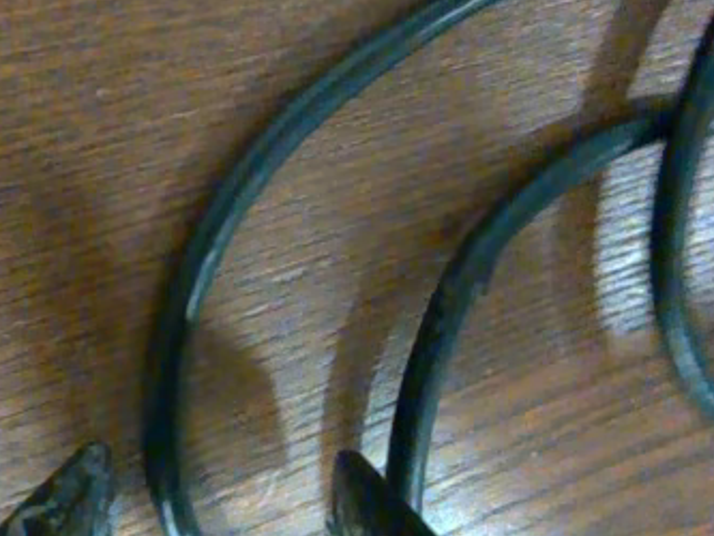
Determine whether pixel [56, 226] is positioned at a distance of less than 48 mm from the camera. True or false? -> False
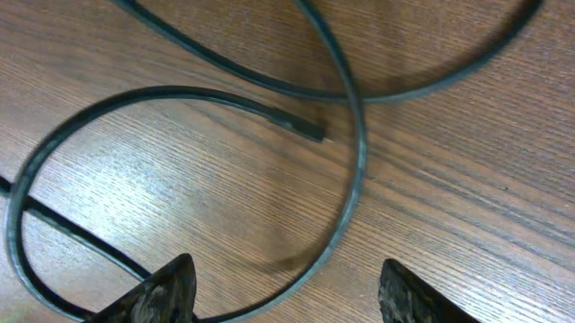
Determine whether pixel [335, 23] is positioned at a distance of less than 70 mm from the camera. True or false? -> False
